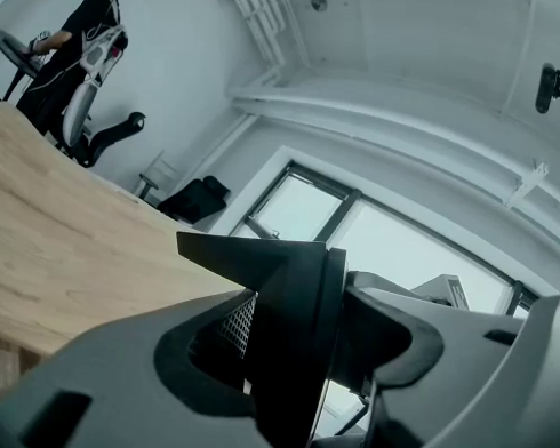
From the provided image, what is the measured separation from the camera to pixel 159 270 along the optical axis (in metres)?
0.467

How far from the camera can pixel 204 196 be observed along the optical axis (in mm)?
1701

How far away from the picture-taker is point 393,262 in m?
1.218

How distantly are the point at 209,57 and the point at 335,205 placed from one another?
2.320 m

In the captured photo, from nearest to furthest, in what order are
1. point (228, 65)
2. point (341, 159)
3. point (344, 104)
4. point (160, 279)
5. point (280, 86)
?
point (160, 279) < point (344, 104) < point (341, 159) < point (228, 65) < point (280, 86)

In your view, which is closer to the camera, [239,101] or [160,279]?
[160,279]

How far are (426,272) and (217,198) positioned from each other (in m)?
2.001

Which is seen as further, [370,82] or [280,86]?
[280,86]

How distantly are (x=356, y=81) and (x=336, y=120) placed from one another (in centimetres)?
103.6

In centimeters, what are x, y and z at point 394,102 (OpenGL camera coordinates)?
(110.8, 116.6, -122.3)

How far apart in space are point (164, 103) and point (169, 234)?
6.080 ft

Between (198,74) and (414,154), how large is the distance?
7.945 ft

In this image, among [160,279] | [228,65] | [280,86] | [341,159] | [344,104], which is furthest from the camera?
[280,86]

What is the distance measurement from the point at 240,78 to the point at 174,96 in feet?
3.088

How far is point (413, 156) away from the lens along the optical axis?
912 millimetres

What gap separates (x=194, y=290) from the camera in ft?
1.694

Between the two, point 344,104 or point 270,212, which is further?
point 270,212

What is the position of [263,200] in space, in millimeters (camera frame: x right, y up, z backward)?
(-191, 265, -1959)

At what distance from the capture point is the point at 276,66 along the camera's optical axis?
5.542 feet

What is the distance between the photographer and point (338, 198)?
1586 mm

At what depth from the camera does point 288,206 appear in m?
1.837

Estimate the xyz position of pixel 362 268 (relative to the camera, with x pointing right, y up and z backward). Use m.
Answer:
(0.670, -0.373, -1.322)

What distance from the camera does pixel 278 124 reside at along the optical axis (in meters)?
1.913
